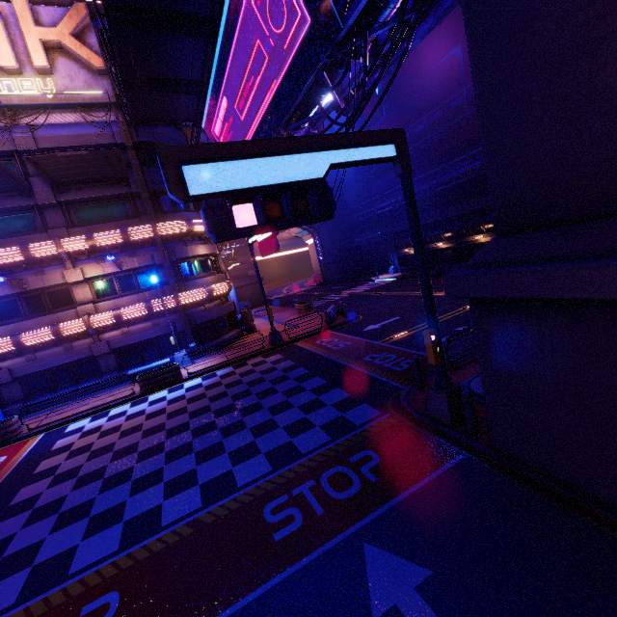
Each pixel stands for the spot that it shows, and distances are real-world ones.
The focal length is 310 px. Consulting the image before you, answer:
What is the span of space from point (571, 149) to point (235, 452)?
10.2 metres

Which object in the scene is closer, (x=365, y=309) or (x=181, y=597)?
(x=181, y=597)

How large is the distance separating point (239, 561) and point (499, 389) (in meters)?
5.94

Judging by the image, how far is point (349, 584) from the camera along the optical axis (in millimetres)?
4883

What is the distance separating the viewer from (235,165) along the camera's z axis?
562 centimetres

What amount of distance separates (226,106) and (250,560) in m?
18.7

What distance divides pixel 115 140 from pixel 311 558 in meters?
23.8

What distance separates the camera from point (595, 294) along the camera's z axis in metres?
4.03

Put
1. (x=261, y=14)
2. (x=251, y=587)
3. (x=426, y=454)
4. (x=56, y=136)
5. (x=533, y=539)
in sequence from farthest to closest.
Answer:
(x=56, y=136), (x=261, y=14), (x=426, y=454), (x=251, y=587), (x=533, y=539)

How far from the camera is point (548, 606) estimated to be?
4023 mm

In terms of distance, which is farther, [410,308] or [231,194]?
[410,308]

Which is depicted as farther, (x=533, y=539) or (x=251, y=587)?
(x=251, y=587)

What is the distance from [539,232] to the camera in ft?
16.4

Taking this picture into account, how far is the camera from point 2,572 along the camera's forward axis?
692 centimetres

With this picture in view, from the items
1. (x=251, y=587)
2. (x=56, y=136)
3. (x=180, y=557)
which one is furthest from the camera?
(x=56, y=136)

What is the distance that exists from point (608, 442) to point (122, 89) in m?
18.0

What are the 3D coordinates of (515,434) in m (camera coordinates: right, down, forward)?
(4.05, 2.46, 6.04)

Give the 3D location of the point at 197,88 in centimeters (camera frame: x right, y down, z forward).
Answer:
(-604, -1195, 1673)

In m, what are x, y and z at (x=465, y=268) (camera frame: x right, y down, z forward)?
(3.03, -0.77, 5.96)

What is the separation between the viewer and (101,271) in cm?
1936

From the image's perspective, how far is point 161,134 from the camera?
68.0 feet

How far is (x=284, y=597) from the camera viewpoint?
4.93 meters

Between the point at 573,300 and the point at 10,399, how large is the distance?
25.9m
